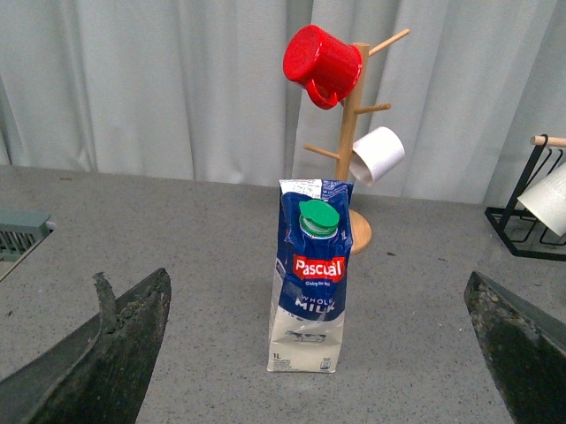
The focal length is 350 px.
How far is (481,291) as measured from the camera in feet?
0.30

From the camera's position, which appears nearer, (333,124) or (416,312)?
(416,312)

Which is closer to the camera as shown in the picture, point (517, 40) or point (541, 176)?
point (517, 40)

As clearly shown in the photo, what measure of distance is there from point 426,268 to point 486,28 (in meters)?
0.38

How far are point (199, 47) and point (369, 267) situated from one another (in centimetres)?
45.8

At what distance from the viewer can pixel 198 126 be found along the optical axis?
67.3 centimetres

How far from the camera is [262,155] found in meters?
0.68

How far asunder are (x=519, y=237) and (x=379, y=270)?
28.6 centimetres

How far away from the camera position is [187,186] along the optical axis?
69.6cm

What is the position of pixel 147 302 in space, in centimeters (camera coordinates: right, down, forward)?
(-3.2, 2.0, 8.2)

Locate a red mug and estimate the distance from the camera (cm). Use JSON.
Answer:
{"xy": [320, 64], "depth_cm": 39.4}

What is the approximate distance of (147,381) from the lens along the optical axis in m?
0.09

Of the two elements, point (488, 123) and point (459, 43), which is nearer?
point (459, 43)

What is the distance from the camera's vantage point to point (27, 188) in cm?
65.6

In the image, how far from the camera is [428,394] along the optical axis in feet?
1.21

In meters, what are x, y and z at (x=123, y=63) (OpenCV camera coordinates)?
(-0.276, -0.268, 0.607)

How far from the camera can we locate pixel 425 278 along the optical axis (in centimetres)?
51.6

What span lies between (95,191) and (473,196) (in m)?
0.74
